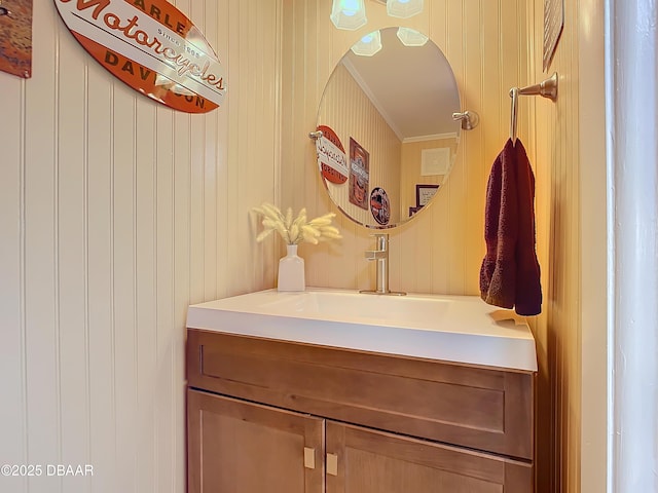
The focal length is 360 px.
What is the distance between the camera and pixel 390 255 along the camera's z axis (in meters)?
1.35

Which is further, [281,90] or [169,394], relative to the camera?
[281,90]

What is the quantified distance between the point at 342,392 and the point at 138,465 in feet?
1.88

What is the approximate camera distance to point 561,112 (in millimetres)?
683

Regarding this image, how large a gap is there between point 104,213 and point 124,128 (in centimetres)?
22

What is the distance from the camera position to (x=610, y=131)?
0.40 metres

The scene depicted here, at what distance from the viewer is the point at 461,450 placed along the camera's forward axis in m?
0.74

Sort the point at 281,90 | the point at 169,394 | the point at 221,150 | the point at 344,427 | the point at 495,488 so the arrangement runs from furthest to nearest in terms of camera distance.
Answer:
the point at 281,90
the point at 221,150
the point at 169,394
the point at 344,427
the point at 495,488

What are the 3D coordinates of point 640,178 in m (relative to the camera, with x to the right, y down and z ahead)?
(0.33, -0.07, 0.38)

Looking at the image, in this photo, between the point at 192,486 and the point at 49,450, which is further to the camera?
the point at 192,486

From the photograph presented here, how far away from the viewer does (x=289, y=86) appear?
151 cm

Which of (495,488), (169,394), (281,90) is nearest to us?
(495,488)

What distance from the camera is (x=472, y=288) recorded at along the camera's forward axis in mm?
1223

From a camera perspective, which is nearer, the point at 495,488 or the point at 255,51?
the point at 495,488

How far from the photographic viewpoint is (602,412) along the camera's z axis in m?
0.42

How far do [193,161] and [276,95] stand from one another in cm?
58

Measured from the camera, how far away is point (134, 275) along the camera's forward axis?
916mm

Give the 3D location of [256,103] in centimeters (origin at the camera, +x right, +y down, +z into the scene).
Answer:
(-27, -54, 137)

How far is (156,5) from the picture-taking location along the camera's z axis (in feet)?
3.11

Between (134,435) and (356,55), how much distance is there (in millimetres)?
1425

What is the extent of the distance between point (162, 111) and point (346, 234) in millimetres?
749

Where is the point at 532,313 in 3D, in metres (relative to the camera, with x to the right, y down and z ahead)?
(0.44, 0.15, 0.78)

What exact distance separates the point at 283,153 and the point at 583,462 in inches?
53.6
